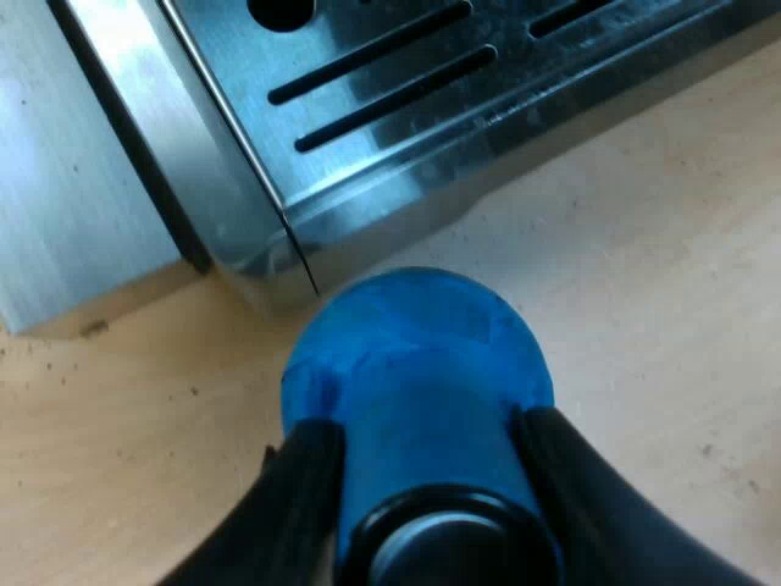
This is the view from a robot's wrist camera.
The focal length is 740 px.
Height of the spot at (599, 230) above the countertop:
0.0 cm.
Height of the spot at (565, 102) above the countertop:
5.4 cm.
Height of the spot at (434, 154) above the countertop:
5.5 cm.
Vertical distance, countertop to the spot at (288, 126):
5.7 cm.
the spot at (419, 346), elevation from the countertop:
14.3 cm.
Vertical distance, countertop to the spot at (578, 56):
5.7 cm.
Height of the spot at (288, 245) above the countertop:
5.4 cm.
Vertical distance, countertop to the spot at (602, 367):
0.0 cm.
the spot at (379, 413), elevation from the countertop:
15.8 cm.
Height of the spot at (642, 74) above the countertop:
5.1 cm.
